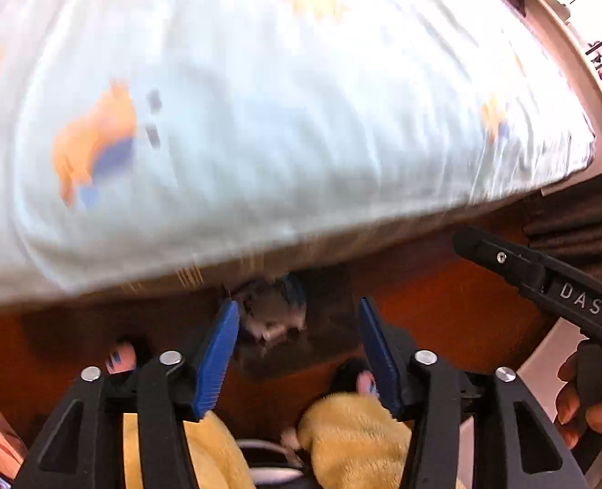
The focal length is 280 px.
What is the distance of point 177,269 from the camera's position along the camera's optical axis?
15.0 cm

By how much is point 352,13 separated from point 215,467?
1.941 ft

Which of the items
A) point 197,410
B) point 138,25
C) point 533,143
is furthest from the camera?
point 533,143

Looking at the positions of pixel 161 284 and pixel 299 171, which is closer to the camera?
pixel 299 171

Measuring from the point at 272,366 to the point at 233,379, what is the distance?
0.095 m

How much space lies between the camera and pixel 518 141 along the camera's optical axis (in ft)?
0.679

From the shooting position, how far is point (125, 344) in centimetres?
45.9

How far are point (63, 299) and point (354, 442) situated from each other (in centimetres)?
44.9

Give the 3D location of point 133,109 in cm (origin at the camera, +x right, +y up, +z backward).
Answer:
(-8.5, 6.8, -11.3)

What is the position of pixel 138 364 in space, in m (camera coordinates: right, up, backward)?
(-0.318, -0.239, -0.452)

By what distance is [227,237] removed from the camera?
0.146 m

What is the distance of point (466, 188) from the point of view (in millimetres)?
203

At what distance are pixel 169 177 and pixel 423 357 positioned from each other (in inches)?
4.96

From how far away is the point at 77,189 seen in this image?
0.336ft

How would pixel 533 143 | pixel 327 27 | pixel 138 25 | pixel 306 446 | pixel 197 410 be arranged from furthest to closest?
pixel 306 446
pixel 533 143
pixel 327 27
pixel 138 25
pixel 197 410

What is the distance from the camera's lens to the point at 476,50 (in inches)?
8.15

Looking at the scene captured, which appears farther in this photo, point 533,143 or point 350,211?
point 533,143

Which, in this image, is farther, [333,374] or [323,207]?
[333,374]

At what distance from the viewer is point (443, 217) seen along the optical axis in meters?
0.231

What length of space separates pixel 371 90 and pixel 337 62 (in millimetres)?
28

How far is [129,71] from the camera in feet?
0.373

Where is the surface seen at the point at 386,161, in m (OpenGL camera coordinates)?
(0.051, 0.049, -0.157)

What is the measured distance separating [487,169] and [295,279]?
17.42 inches
